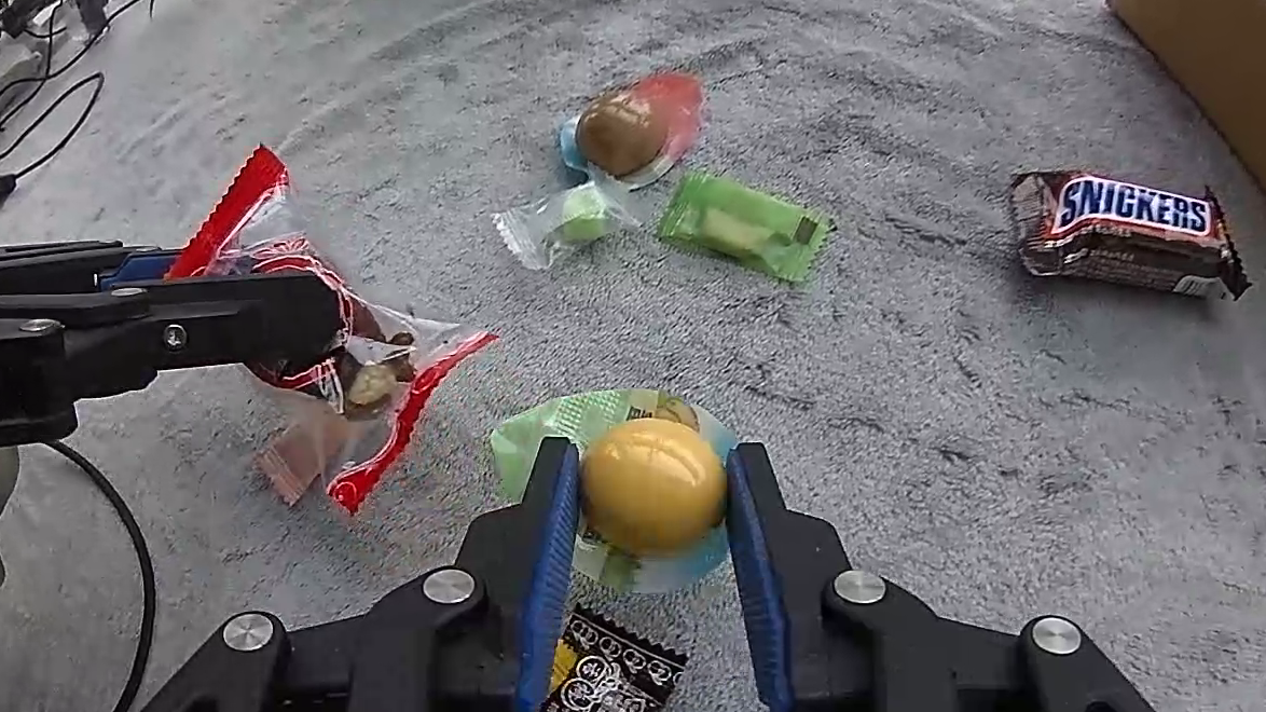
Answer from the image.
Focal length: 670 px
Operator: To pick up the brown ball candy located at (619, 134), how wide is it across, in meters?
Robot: I'd estimate 0.026 m.
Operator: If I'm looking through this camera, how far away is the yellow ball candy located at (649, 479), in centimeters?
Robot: 10.7 cm from the camera.
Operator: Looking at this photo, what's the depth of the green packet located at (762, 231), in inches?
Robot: Looks like 7.1 in.
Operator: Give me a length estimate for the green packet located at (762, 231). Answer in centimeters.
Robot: Looks like 4.5 cm.
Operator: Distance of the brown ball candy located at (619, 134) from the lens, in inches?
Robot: 7.8 in or so.
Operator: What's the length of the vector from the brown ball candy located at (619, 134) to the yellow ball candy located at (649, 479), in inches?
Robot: Roughly 4.7 in.
